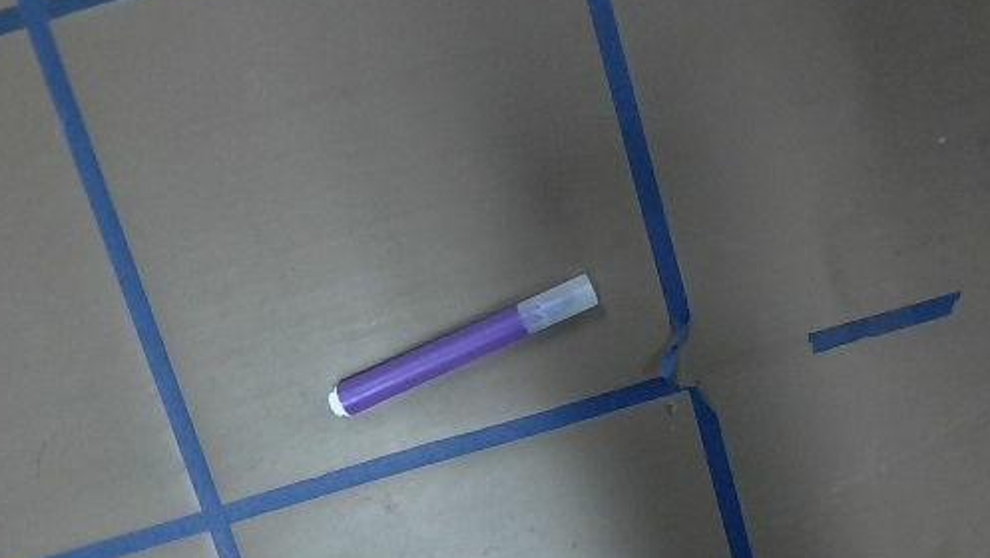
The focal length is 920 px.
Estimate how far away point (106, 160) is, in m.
0.414
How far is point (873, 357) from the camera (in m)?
0.439
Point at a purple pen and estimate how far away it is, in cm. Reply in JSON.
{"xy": [369, 387], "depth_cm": 42.4}
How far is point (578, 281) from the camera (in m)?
0.424
